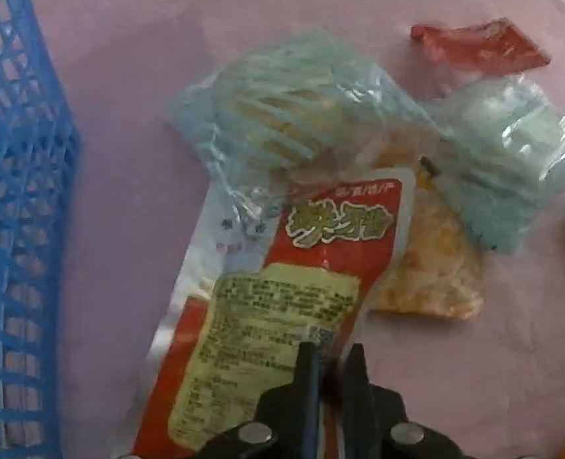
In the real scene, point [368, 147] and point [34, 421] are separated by 173mm, point to point.
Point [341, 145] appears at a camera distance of 155mm.
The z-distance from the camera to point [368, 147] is 156mm.
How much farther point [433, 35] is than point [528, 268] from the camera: 59mm.
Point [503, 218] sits 154mm from the camera.
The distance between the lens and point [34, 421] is 124mm.
